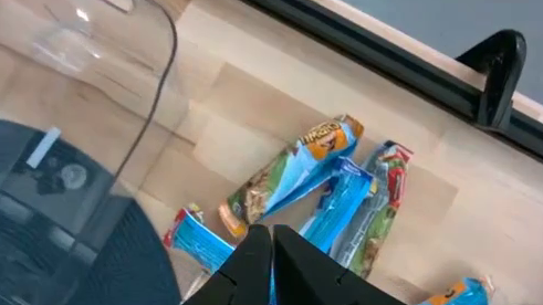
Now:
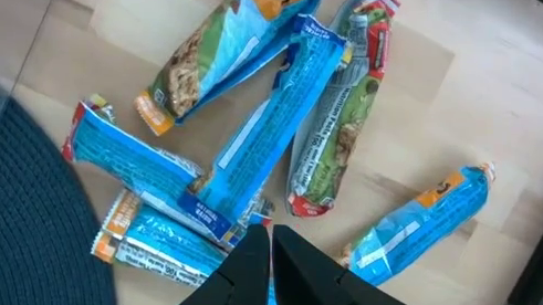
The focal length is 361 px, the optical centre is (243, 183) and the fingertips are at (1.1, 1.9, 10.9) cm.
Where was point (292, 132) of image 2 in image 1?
[331, 240]
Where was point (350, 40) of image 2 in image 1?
[376, 176]
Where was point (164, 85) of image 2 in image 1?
[241, 201]
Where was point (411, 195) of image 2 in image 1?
[426, 296]
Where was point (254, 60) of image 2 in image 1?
[305, 186]
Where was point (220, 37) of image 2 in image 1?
[283, 171]
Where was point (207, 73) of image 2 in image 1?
[272, 195]
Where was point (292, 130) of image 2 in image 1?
[331, 240]
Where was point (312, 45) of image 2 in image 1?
[347, 181]
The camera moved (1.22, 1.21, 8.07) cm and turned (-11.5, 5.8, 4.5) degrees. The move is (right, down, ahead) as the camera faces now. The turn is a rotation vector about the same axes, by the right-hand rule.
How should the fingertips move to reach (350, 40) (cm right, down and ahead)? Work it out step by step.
In image 1: (376, 176)
Lens distortion: small
With the camera's turn undone = (376, 176) rotated by (11.5, -5.8, -4.5) degrees = (335, 95)
Disparity in y = 95 - 40 = 55 px
Pixels from centre = 95 - 183 = -88 px
Depth = (focal length × move down - pixels from centre × move ahead) / disparity = (361 × 1.21 - (-88) × 8.07) / 55 = (436.81 - (-710.16)) / 55 = 1146.97 / 55 = 20.9 cm
Right of the camera = (x - centre x) × depth / focal length = (350 - 243) × 20.9 / 361 = 6.2 cm
Down from the camera = (y - centre y) × depth / focal length = (40 - 183) × 20.9 / 361 = -8.3 cm
From the fingertips = (right, down, depth) - fingertips = (6.2, -8.3, 20.9) - (1.1, 1.9, 10.9) = (5.1, -10.2, 10.0) cm
Between the fingers? no
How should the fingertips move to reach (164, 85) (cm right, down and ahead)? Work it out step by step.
In image 1: (241, 201)
Lens distortion: small
With the camera's turn undone = (241, 201) rotated by (11.5, -5.8, -4.5) degrees = (203, 130)
Disparity in y = 130 - 85 = 45 px
Pixels from centre = 130 - 183 = -53 px
Depth = (focal length × move down - pixels from centre × move ahead) / disparity = (361 × 1.21 - (-53) × 8.07) / 45 = (436.81 - (-427.71)) / 45 = 864.52 / 45 = 19.2 cm
Right of the camera = (x - centre x) × depth / focal length = (164 - 243) × 19.2 / 361 = -4.2 cm
Down from the camera = (y - centre y) × depth / focal length = (85 - 183) × 19.2 / 361 = -5.2 cm
From the fingertips = (right, down, depth) - fingertips = (-4.2, -5.2, 19.2) - (1.1, 1.9, 10.9) = (-5.3, -7.1, 8.3) cm
Between the fingers? no
